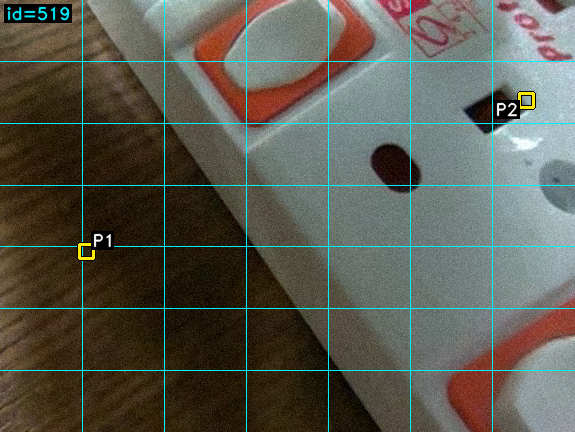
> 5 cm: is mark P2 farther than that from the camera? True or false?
True
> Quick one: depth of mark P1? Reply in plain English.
9.5 cm.
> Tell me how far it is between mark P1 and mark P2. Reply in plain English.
That's roughly 6.5 cm.
